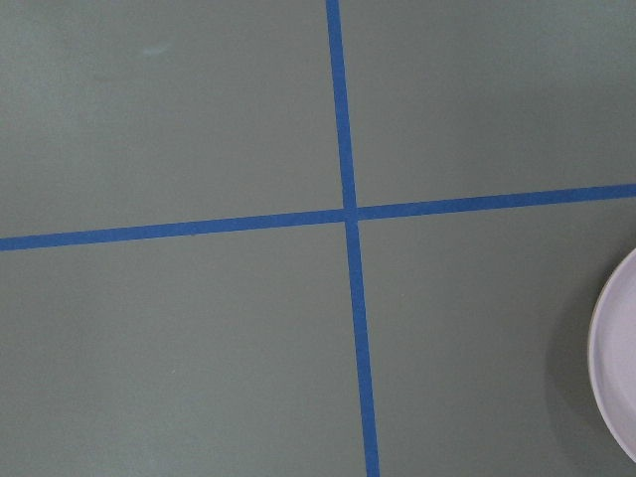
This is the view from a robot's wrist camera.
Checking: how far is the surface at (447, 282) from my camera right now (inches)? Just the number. 14
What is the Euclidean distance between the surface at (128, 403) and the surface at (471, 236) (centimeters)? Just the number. 29
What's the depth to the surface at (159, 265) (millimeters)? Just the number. 358
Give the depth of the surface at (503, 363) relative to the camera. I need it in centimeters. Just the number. 35
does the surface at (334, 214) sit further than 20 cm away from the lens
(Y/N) Y
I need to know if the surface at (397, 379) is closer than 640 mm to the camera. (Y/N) Y
